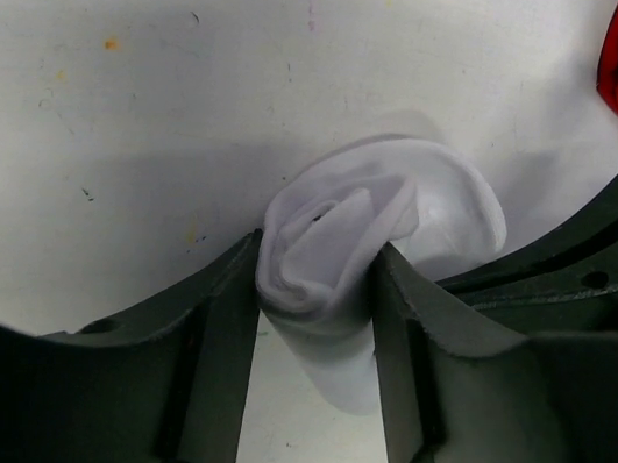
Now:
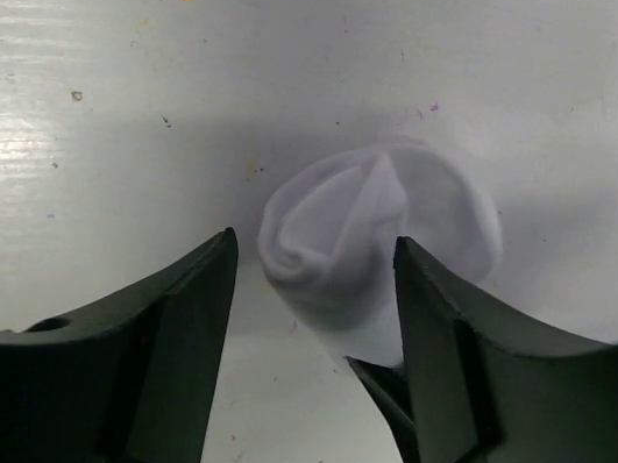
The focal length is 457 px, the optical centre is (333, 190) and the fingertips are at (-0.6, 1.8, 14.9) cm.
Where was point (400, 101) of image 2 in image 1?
[346, 149]
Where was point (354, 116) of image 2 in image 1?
[301, 170]
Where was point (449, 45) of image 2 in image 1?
[390, 90]
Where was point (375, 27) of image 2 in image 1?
[319, 74]
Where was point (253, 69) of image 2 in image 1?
[191, 125]
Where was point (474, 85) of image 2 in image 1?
[412, 128]
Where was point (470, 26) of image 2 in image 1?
[407, 70]
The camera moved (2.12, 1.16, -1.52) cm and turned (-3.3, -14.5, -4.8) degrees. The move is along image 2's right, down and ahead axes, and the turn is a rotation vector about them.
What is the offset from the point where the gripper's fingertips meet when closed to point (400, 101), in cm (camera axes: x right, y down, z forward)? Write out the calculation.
Match in image 1: (346, 149)
Lens distortion: small
With the camera's turn undone = (346, 149) rotated by (3.3, 14.5, 4.8) degrees = (470, 126)
Disparity in x = 470 − 400 = 70 px
Pixels from centre = 470 − 333 = 137 px
Depth = (focal length × move right − pixels from centre × move ahead) ÷ disparity = (457 × 2.12 − 137 × (-1.52)) ÷ 70 = (968.84 − (-208.24)) ÷ 70 = 1177.08 ÷ 70 = 16.8 cm
Right of the camera = (x − centre x) × depth ÷ focal length = (400 − 333) × 16.8 ÷ 457 = 2.5 cm
Down from the camera = (y − centre y) × depth ÷ focal length = (101 − 190) × 16.8 ÷ 457 = -3.3 cm
Offset = (right, down, depth) − fingertips = (2.5, -3.3, 16.8) − (-0.6, 1.8, 14.9) = (3.1, -5.1, 1.9) cm
Would the fingertips close on that exact spot? no
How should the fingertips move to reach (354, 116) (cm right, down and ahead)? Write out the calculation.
Match in image 1: (301, 170)
Lens distortion: small
With the camera's turn undone = (301, 170) rotated by (3.3, 14.5, 4.8) degrees = (421, 145)
Disparity in x = 421 − 354 = 67 px
Pixels from centre = 421 − 333 = 88 px
Depth = (focal length × move right − pixels from centre × move ahead) ÷ disparity = (457 × 2.12 − 88 × (-1.52)) ÷ 67 = (968.84 − (-133.76)) ÷ 67 = 1102.6 ÷ 67 = 16.5 cm
Right of the camera = (x − centre x) × depth ÷ focal length = (354 − 333) × 16.5 ÷ 457 = 0.8 cm
Down from the camera = (y − centre y) × depth ÷ focal length = (116 − 190) × 16.5 ÷ 457 = -2.7 cm
Offset = (right, down, depth) − fingertips = (0.8, -2.7, 16.5) − (-0.6, 1.8, 14.9) = (1.4, -4.5, 1.6) cm
Would the fingertips close on that exact spot? no
